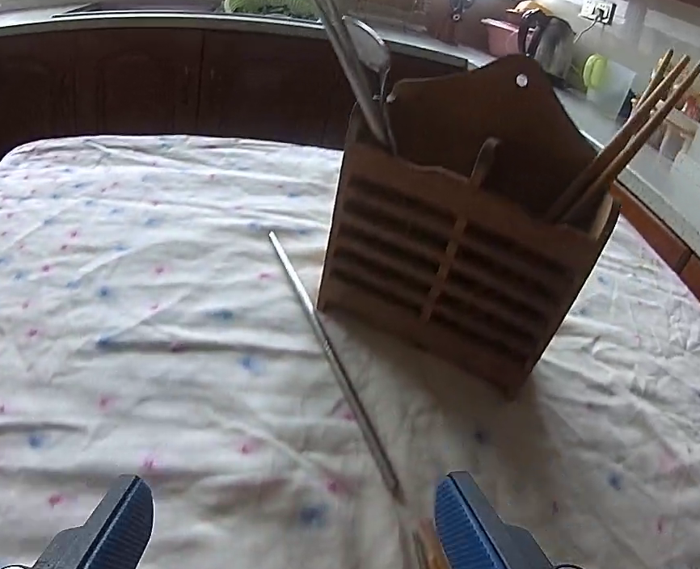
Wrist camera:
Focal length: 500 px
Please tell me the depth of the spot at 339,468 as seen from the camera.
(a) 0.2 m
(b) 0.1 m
(a) 0.2 m
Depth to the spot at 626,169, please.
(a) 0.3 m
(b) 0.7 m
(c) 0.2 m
(b) 0.7 m
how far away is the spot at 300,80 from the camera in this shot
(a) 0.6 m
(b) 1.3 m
(b) 1.3 m
